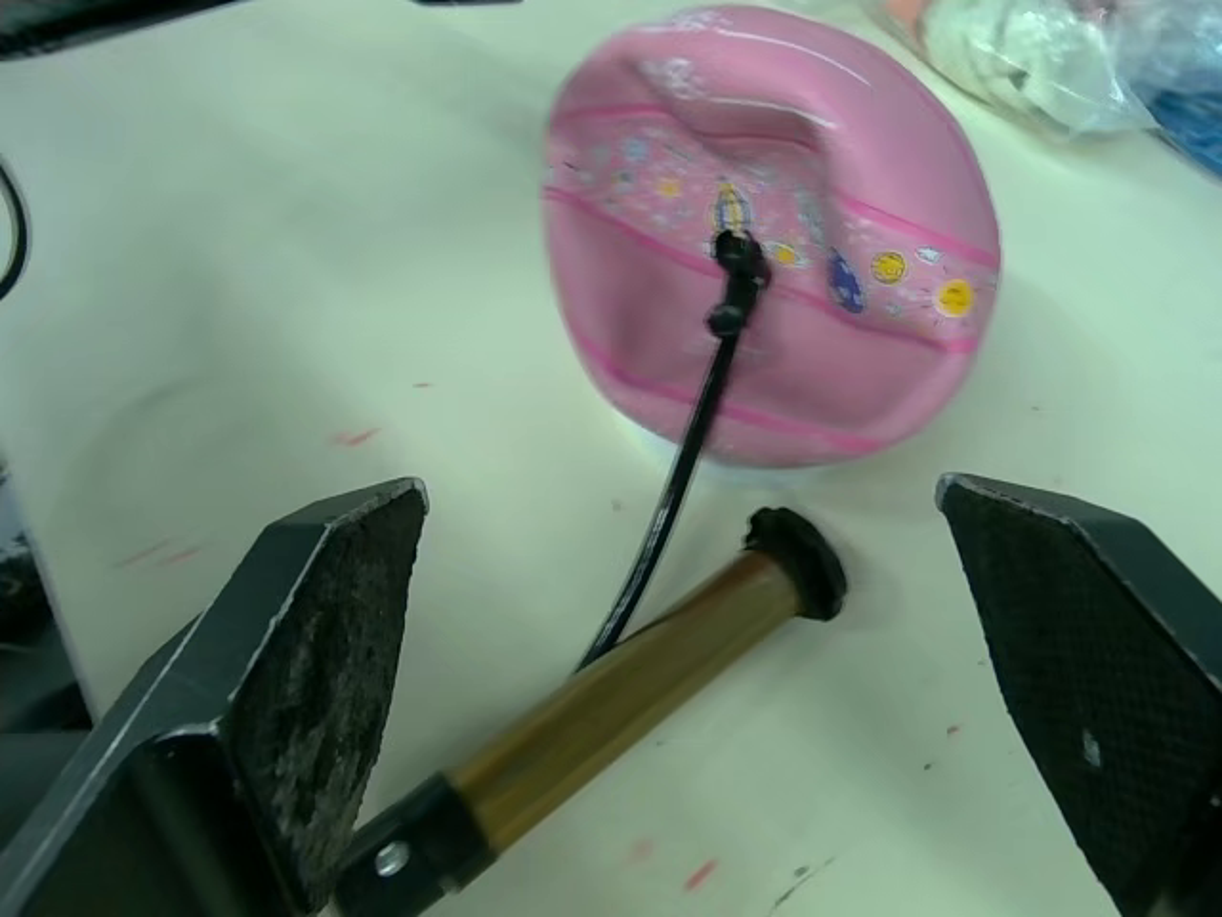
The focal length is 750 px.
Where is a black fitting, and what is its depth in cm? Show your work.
Position in the image: (799, 549)
Opposite edges: (758, 511), (839, 607)
Apparent size = √((839 − 758)² + (607 − 511)²) = 126 px
Actual size ≈ 4.6 cm
Depth = focal length × actual size / apparent size = 750 × 4.6 / 126 = 27.4 cm
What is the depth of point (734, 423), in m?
0.292
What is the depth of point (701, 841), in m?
0.240
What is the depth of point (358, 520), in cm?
7.9
